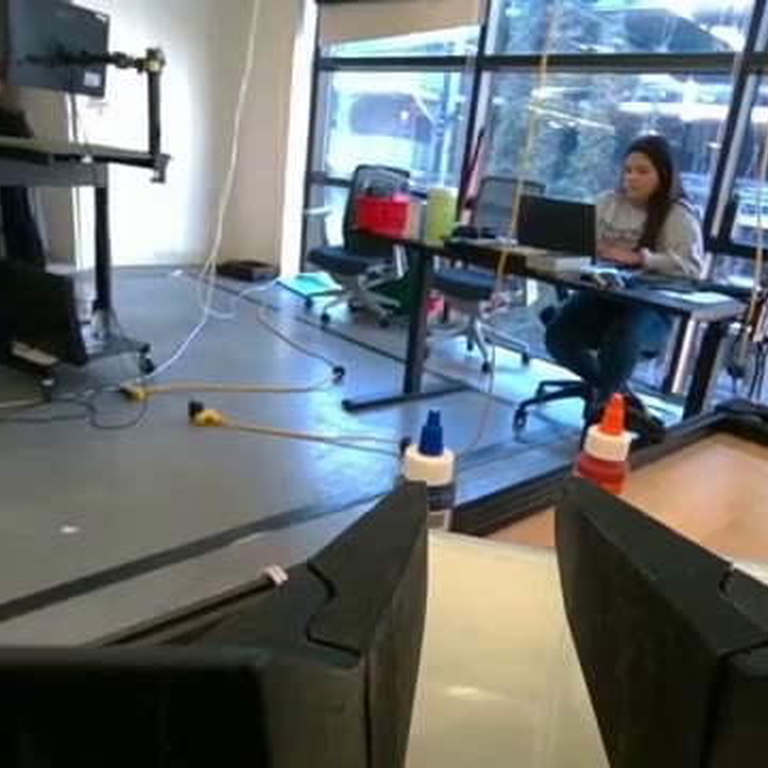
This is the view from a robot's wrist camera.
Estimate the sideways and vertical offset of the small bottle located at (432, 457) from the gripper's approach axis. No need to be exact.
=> 2 mm to the left, 109 mm down
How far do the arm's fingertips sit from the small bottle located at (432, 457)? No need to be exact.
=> Roughly 273 mm
